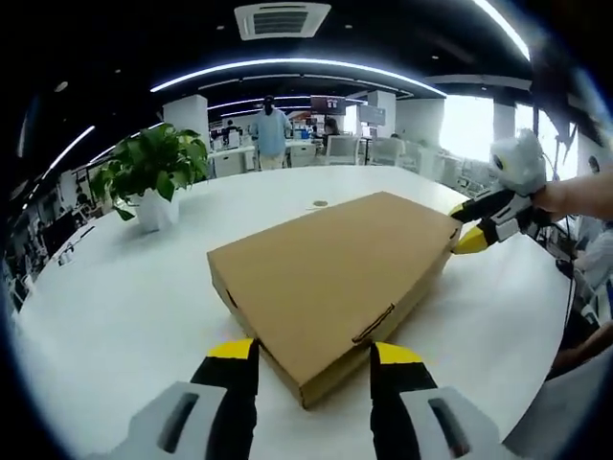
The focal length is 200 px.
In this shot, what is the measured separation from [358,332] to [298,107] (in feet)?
23.079

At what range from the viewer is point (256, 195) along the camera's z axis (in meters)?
0.618

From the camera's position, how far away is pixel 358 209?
9.25 inches

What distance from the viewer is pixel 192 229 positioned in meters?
0.434

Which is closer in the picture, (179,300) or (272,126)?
(179,300)

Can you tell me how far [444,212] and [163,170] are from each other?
78.1 cm

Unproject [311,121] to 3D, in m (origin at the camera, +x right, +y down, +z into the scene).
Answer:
(-0.133, -4.039, 5.426)

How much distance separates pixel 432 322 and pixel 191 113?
19.538 ft

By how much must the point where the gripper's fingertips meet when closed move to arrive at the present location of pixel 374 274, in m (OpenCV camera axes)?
(0.046, -0.032, 0.021)

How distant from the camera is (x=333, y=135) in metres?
2.364

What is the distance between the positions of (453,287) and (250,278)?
288mm

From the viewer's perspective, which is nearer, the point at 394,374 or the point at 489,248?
the point at 394,374

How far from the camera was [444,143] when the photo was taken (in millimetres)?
3721

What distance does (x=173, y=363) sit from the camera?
0.520 ft

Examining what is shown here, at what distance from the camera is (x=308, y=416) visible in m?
0.131

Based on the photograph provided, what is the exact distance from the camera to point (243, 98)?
463.2cm

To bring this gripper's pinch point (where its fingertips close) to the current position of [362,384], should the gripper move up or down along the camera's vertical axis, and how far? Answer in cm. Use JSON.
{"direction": "down", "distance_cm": 7.6}

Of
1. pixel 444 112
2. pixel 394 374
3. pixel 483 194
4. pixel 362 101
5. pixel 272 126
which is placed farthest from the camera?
pixel 362 101

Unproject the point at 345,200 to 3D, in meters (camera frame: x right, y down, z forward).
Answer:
(0.083, -0.138, 0.556)

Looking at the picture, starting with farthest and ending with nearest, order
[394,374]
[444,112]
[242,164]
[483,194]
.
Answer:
[444,112] → [242,164] → [483,194] → [394,374]

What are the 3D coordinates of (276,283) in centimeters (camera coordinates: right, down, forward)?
(-2.8, 2.3, 13.8)

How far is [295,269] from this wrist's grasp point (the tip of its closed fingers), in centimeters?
4.6

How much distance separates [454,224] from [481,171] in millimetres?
4191

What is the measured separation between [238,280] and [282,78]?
5698 mm

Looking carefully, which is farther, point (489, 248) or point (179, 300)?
point (489, 248)

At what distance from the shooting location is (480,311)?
0.685 feet

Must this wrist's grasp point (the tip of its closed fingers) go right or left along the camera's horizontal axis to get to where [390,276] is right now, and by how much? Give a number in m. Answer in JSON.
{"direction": "right", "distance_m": 0.058}
